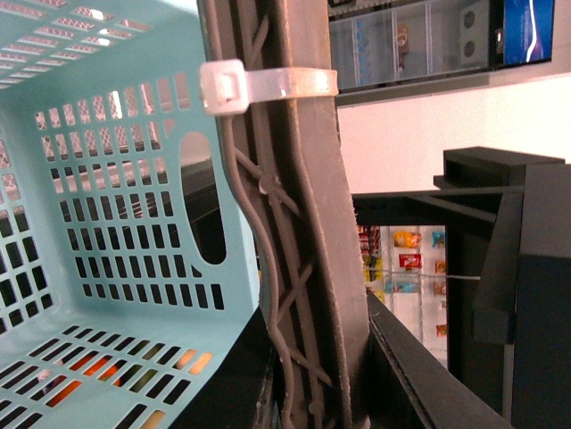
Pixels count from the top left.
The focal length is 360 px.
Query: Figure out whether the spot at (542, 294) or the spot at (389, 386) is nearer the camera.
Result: The spot at (389, 386).
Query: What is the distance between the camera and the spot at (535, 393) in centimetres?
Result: 28.0 cm.
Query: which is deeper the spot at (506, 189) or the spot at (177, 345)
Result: The spot at (506, 189).
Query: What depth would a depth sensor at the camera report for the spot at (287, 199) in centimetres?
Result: 7.2 cm.
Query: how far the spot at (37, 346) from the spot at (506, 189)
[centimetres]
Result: 68.1 cm.
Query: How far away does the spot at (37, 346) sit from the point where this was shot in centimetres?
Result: 31.2 cm.
